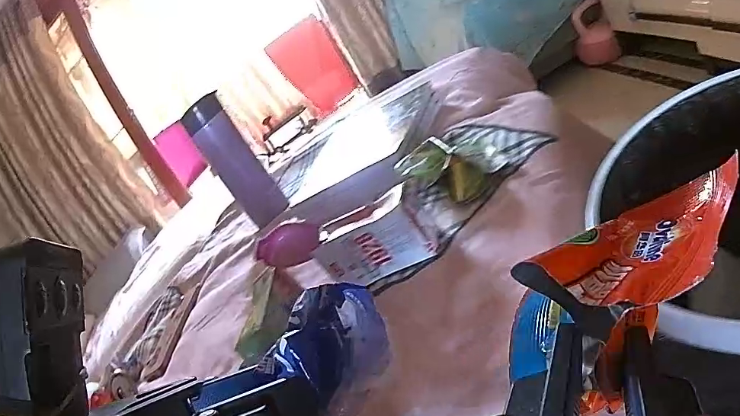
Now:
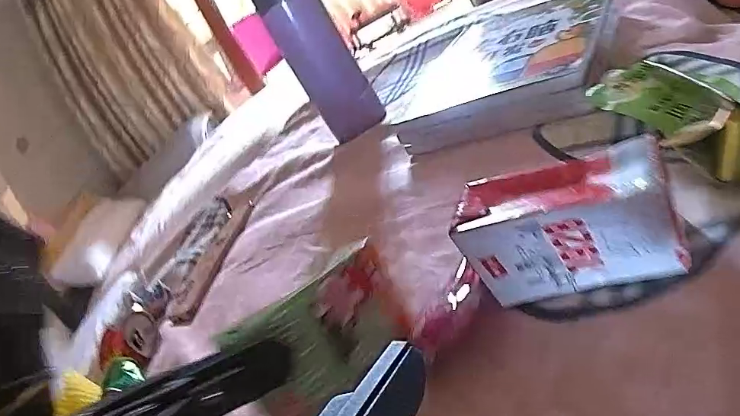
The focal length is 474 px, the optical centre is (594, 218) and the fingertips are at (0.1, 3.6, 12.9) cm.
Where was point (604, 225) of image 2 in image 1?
[383, 234]
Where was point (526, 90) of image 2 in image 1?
[367, 170]
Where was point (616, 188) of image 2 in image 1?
[382, 212]
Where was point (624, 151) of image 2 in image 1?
[391, 193]
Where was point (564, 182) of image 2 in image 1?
[364, 215]
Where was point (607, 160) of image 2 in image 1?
[383, 200]
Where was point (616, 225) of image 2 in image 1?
[389, 234]
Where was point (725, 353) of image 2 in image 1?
[445, 288]
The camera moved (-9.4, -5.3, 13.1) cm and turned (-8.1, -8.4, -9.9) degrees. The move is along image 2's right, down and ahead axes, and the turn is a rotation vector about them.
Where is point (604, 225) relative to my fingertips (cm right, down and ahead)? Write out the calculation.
Same point in image 1: (383, 234)
Lens distortion: too large to triangulate
Depth ≈ 16.4 cm
Right of the camera = (x - centre x) * depth / focal length = (604 - 594) * 16.4 / 474 = 0.3 cm
Down from the camera = (y - centre y) * depth / focal length = (225 - 218) * 16.4 / 474 = 0.2 cm
Offset = (right, down, depth) - fingertips = (0.3, 0.2, 16.4) - (0.1, 3.6, 12.9) = (0.2, -3.4, 3.5) cm
If I closed now, would that point be between the fingertips? no
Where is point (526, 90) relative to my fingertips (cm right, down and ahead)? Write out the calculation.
Same point in image 1: (367, 170)
Lens distortion: too large to triangulate
Depth ≈ 28.8 cm
Right of the camera ≈ -4.3 cm
Down from the camera ≈ -8.1 cm
Offset = (right, down, depth) - fingertips = (-4.3, -8.1, 28.8) - (0.1, 3.6, 12.9) = (-4.4, -11.7, 15.9) cm
If I closed now, would that point be between the fingertips? no
